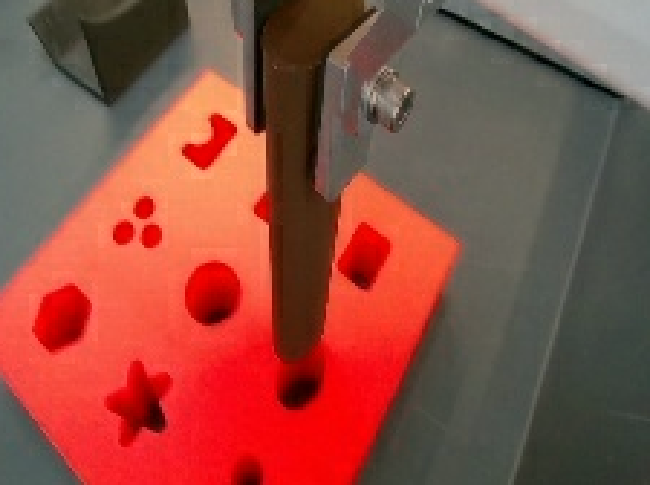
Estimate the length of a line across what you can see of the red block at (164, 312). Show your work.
Real span ≈ 23.2 cm
Opposite edges: (52, 235), (366, 452)
Apparent span = √((366 - 52)² + (452 - 235)²) = 382 px
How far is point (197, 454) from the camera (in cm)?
24.8
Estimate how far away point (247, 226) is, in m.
0.31
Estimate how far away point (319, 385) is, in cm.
29.4
